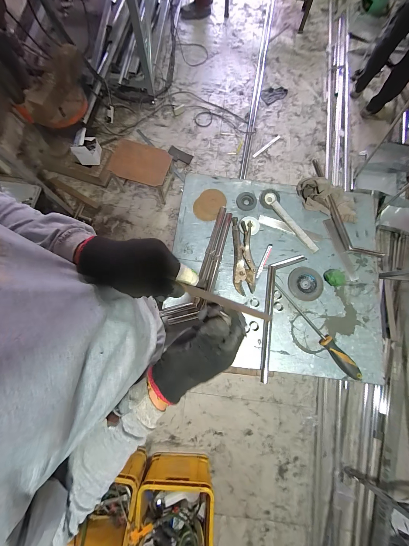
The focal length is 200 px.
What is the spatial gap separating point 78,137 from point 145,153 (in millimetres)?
465

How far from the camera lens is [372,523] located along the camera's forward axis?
1.197 meters

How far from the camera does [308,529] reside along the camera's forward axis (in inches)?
46.34

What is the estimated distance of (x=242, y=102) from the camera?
1.897 m

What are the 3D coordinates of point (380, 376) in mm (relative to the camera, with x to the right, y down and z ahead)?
(460, 270, 529)

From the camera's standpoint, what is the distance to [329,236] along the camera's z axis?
2.012 ft

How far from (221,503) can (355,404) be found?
1.031 meters

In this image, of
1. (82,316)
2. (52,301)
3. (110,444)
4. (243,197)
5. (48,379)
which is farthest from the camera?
(243,197)

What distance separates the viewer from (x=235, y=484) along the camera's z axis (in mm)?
1213

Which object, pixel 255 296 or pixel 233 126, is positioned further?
pixel 233 126

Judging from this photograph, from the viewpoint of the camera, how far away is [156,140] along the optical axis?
1.758m

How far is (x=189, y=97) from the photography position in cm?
187.9

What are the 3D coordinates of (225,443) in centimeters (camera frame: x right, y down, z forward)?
(12.7, 105.6, 125.2)

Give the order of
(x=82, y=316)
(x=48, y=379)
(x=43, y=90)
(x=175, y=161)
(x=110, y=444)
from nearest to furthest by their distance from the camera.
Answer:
(x=48, y=379), (x=82, y=316), (x=110, y=444), (x=43, y=90), (x=175, y=161)

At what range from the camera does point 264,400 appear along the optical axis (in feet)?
4.346

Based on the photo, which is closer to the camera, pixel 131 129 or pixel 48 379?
pixel 48 379

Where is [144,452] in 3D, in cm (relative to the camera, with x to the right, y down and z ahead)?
(-36.4, 108.4, 122.6)

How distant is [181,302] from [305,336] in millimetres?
345

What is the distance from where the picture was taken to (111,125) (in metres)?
1.774

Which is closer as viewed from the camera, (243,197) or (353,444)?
(243,197)

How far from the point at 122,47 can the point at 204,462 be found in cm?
320.0

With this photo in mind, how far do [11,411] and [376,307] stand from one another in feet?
2.450

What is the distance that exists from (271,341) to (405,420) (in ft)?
5.943
